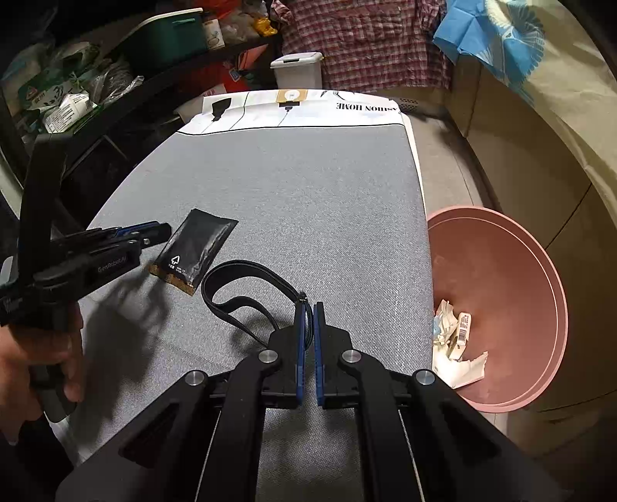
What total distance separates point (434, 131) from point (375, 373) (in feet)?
3.899

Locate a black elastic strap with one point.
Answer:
[239,286]

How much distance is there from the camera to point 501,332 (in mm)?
274

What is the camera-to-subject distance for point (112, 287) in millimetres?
200

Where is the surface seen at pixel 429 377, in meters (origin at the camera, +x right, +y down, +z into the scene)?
(0.040, 0.041, 0.063)

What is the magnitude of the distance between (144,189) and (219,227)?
194mm

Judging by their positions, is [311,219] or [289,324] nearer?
[289,324]

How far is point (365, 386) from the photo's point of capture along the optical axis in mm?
63

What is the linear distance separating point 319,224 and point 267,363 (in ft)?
0.503

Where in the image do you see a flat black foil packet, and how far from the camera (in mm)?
[195, 245], 219 mm

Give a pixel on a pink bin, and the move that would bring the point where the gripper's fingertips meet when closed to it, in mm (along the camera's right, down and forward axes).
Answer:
(498, 309), offset (316, 57, 164)

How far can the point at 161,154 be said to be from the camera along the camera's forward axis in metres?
0.349

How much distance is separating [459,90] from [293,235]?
1.024 m

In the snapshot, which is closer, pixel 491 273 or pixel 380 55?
pixel 491 273

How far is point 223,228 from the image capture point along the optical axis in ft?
0.748

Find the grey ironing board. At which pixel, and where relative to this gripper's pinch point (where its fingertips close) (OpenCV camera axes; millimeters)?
(309, 185), offset (0, -108, 118)

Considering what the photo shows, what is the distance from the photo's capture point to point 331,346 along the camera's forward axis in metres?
0.087

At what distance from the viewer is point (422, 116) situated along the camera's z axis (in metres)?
1.004

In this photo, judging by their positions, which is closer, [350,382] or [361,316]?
[350,382]

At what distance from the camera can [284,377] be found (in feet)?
0.233

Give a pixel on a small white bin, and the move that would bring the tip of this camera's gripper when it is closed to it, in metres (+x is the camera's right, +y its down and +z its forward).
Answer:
(297, 70), offset (-0.044, -0.779, 0.621)

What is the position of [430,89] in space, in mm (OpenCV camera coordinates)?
(602, -800, 839)
